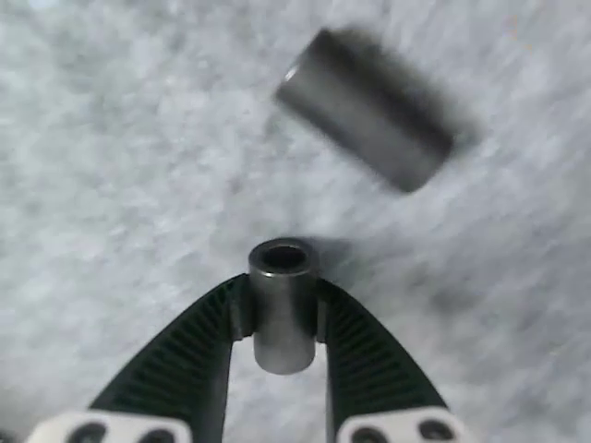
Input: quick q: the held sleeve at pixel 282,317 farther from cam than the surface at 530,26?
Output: Yes
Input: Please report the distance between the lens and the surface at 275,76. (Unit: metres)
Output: 0.095 metres
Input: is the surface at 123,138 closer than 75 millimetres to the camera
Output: No
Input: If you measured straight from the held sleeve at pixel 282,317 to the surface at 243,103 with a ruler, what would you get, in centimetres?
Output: 5.6 centimetres
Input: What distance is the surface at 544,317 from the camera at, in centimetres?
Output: 11.9 centimetres
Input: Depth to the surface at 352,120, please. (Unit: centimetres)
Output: 8.1 centimetres
